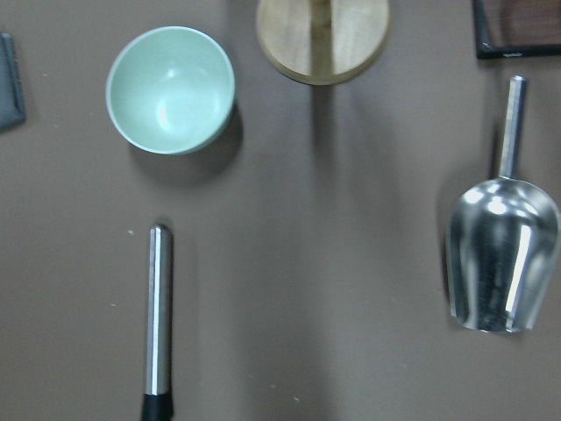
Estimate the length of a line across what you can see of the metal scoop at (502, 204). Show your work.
Real span ~ 20.0 cm
Endpoints: (499, 330), (505, 116)
Span in the image = sqrt((505 - 499)**2 + (330 - 116)**2) = 214 px
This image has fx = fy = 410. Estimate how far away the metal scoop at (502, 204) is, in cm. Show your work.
Distance = focal length * real span / span in the image = 410 * 20.0 / 214 = 38.3 cm
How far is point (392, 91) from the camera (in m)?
0.436
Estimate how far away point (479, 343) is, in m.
0.397
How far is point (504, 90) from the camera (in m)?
0.421
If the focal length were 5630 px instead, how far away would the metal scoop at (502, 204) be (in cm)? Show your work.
Distance = focal length * real span / span in the image = 5630 * 20.0 / 214 = 526.2 cm
